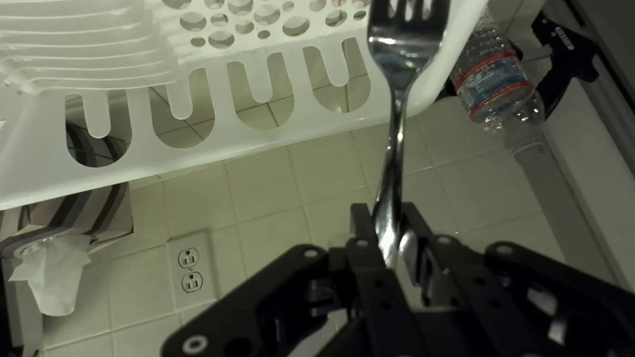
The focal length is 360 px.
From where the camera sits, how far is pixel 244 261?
0.59 m

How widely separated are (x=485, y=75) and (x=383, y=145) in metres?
0.28

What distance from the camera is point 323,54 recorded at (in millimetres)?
390

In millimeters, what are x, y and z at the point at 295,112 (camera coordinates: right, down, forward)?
(-25, -70, 370)

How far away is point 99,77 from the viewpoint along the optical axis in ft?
1.12

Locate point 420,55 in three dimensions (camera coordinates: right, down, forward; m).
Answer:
(0.043, -0.055, 0.157)

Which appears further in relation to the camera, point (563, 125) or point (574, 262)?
point (563, 125)

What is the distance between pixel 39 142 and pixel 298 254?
14.11 inches

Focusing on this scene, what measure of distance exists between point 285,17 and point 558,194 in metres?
0.52

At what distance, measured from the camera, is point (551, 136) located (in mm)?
611

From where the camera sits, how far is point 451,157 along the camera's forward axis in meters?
0.61

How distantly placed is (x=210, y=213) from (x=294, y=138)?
31.9 cm

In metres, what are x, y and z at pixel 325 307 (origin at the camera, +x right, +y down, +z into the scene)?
(0.002, 0.042, 0.122)

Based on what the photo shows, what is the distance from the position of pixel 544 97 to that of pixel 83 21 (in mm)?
552

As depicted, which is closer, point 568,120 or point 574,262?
point 574,262

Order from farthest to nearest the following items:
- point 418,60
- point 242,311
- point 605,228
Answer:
point 605,228, point 418,60, point 242,311

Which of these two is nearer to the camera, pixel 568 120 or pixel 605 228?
pixel 605 228

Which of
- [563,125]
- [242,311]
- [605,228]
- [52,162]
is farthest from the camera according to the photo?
[563,125]

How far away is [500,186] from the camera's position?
599 mm

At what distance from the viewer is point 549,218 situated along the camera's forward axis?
585 millimetres

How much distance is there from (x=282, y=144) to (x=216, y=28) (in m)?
0.13

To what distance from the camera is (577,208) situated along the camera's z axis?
1.929ft

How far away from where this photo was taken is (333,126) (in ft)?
1.20
